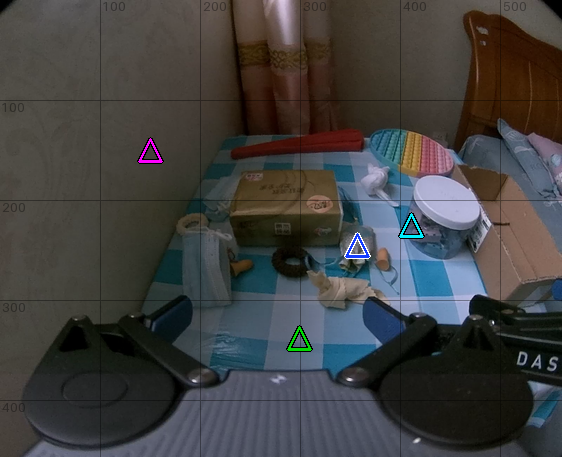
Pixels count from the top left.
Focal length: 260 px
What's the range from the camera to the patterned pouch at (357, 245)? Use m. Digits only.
0.312
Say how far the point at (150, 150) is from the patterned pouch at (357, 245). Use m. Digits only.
0.296
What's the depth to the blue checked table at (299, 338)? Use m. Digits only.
0.260
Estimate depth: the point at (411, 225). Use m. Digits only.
0.331
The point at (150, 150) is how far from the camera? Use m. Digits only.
0.306
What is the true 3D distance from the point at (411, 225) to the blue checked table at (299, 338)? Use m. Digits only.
0.215
